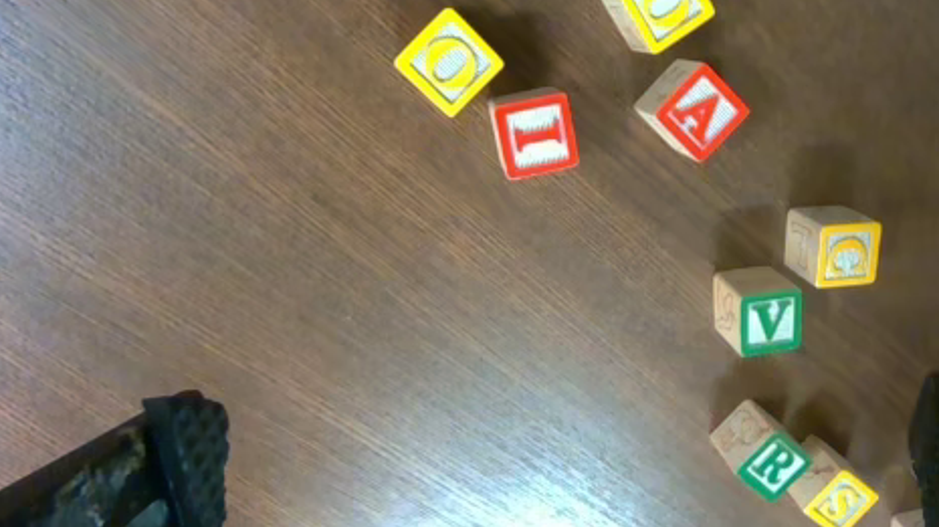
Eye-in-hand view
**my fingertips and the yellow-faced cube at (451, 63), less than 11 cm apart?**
no

